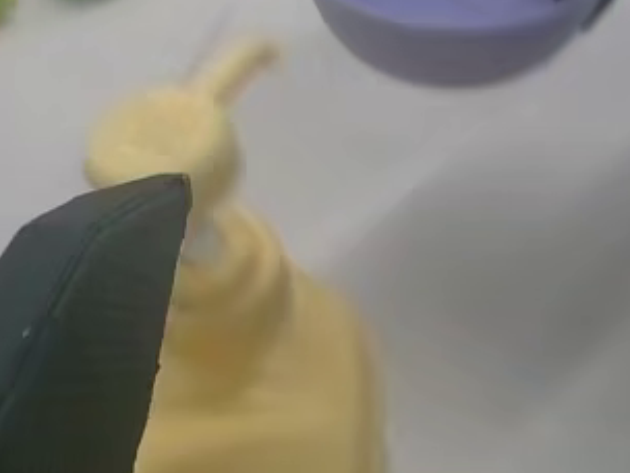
### What depth would a depth sensor at the camera report for the surface at (139,245)? A rough figure will do.
Around 9 centimetres.

### I'd like the distance from the camera to the pump at (175,135). A rough figure will do.
Around 16 centimetres.

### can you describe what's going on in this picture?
a yellow pump bottle is right up close to the camera and a bit blurry, with a dark gripper finger poking in from the left. part of a purple-blue bowl-like item shows at the top right. everything is over a plain whitish-grey surface with a soft shadow on it.

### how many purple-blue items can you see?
just one

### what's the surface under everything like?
plain, whitish-grey

### In this image, which is closer: the surface at (52,235) or the surface at (471,28)?
The surface at (52,235).

